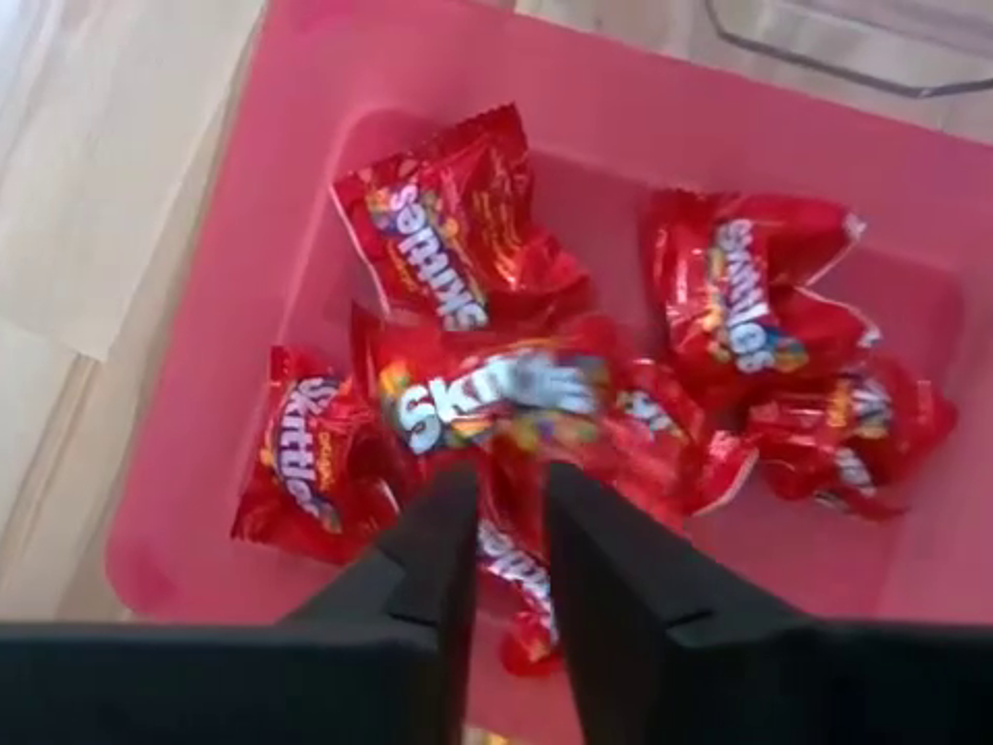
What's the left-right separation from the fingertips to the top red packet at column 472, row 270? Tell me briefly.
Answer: Approximately 0.5 cm left.
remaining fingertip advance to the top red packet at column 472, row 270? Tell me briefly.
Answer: About 12.1 cm.
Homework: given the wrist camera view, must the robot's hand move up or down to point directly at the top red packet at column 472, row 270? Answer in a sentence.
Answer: Head up to aim at the top red packet at column 472, row 270.
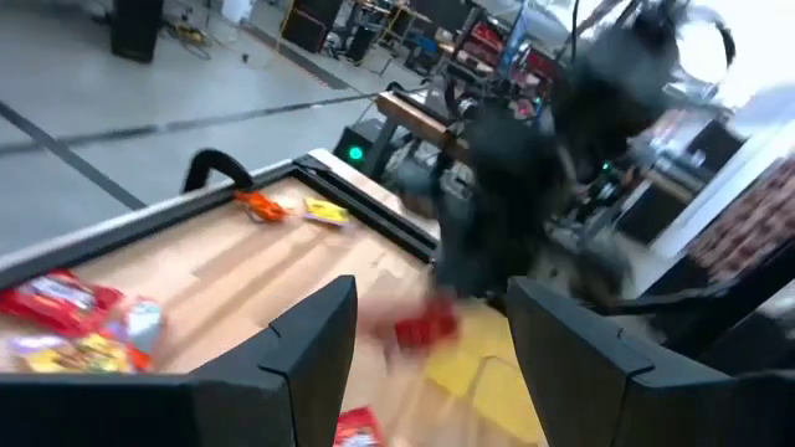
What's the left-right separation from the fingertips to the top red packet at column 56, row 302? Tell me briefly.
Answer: Approximately 31.1 cm left.
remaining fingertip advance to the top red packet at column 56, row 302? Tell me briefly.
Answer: About 20.6 cm.
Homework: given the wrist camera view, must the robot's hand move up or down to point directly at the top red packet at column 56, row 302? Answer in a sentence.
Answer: Head down to aim at the top red packet at column 56, row 302.
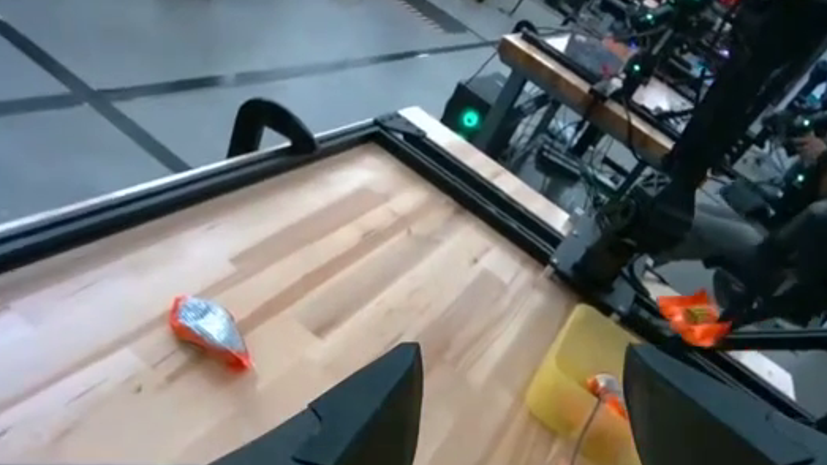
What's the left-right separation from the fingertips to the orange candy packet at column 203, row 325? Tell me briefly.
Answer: Approximately 21.8 cm left.
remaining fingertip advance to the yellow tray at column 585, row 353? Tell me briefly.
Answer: About 37.4 cm.
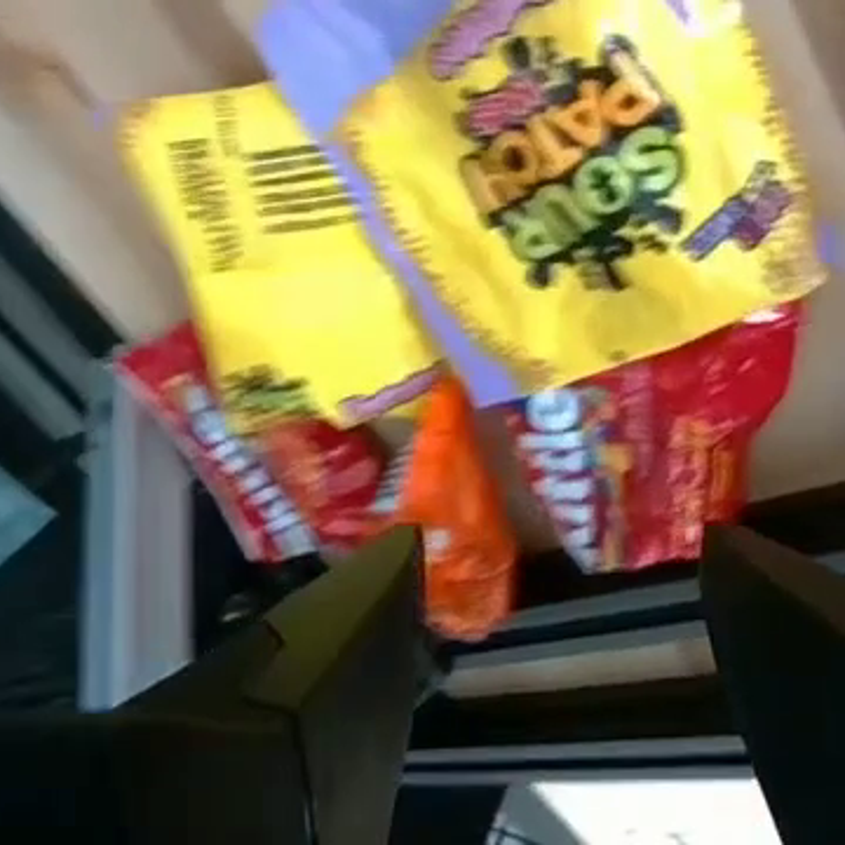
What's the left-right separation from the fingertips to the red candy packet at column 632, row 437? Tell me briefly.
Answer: Approximately 1.5 cm right.
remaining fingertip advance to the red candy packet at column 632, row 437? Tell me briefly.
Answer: About 4.6 cm.
